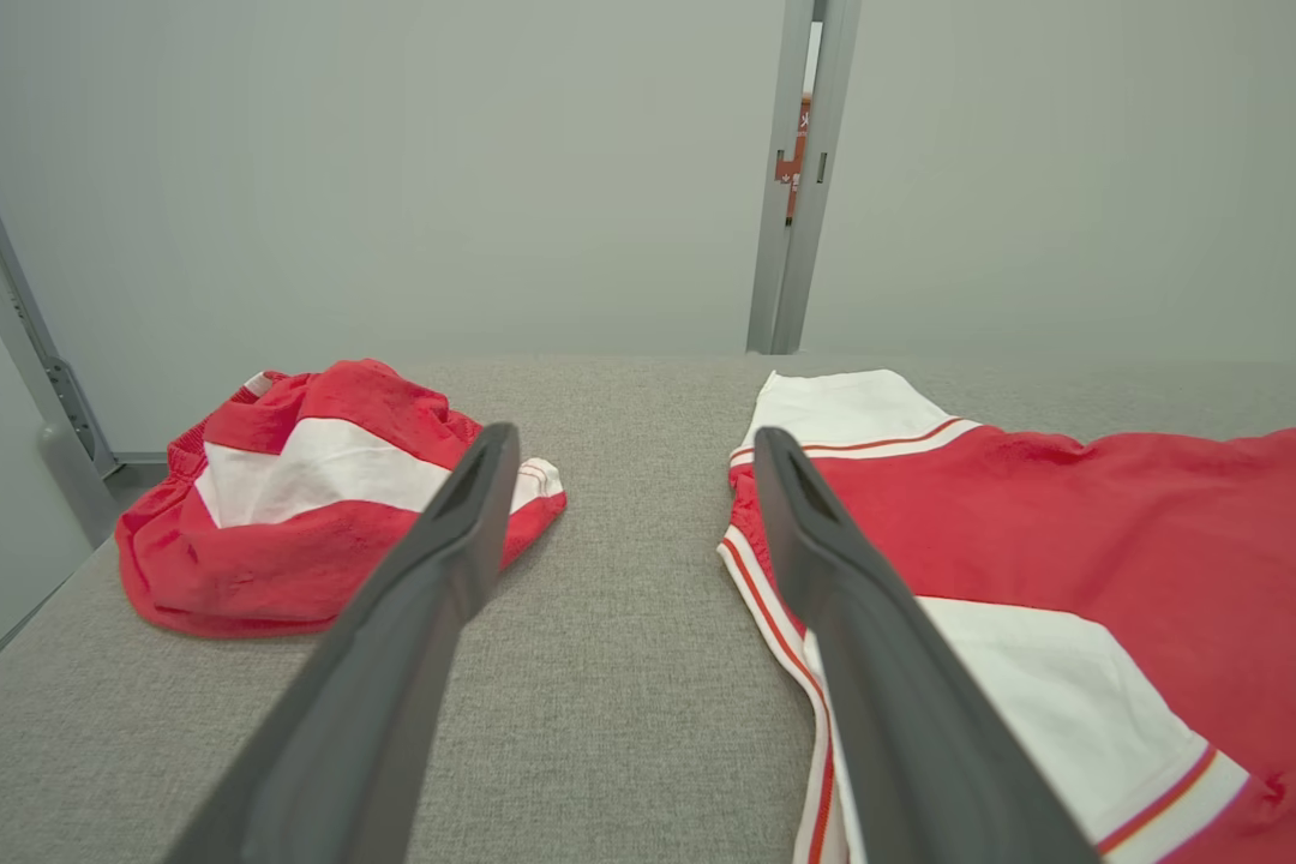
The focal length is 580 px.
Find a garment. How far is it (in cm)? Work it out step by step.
Location: (311, 466)
Opposite edges: (175, 629), (385, 366)
Span in pixels = sqrt((385 - 175)^2 + (629 - 366)^2) = 337 px
Real span ≈ 14.5 cm
Depth = focal length * real span / span in pixels = 580 * 14.5 / 337 = 25.0 cm
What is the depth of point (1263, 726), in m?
0.204
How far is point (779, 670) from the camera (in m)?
0.230
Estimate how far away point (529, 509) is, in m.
0.283
